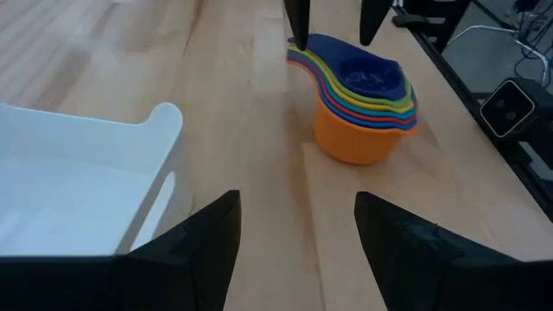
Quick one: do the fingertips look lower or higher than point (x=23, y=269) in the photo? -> higher
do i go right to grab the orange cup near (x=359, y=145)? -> yes
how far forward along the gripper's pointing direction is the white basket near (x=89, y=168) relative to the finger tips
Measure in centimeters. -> 11.8cm
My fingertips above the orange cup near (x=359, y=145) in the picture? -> no
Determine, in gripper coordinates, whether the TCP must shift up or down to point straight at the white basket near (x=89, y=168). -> down
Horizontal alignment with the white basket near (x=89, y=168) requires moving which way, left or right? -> left
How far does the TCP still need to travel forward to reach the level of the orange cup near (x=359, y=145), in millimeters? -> 119mm
